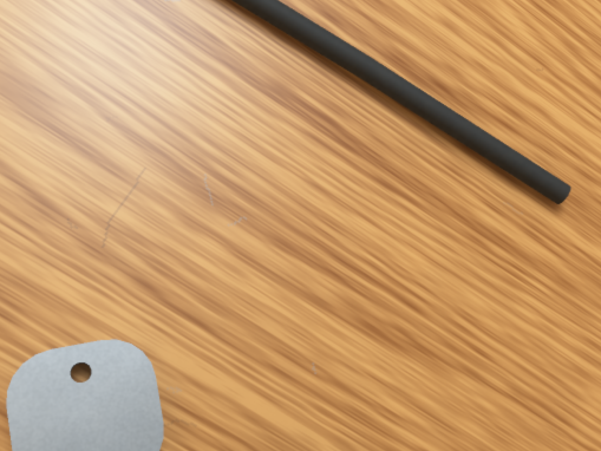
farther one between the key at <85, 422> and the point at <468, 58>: point at <468, 58>
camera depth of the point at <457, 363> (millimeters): 172
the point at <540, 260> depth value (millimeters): 185
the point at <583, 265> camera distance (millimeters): 188
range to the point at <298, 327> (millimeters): 164
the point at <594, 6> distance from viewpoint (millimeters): 211
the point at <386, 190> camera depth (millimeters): 178
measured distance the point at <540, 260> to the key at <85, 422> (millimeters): 116
